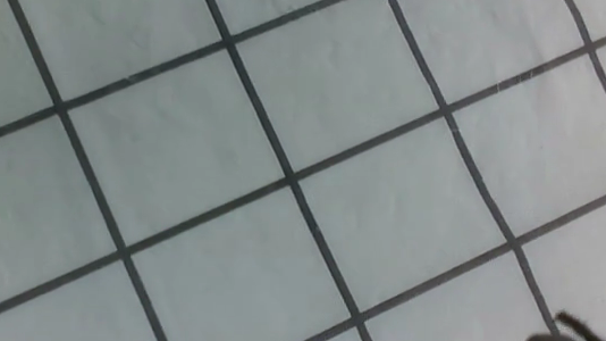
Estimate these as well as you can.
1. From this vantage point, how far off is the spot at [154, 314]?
Approximately 24.3cm.
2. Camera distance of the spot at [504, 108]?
Approximately 27.8cm.
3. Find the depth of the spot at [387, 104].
Approximately 26.9cm.
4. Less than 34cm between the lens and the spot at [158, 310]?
Yes.
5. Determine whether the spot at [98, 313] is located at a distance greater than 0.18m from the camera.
Yes.
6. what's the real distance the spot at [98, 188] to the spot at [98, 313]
Approximately 3.0cm.
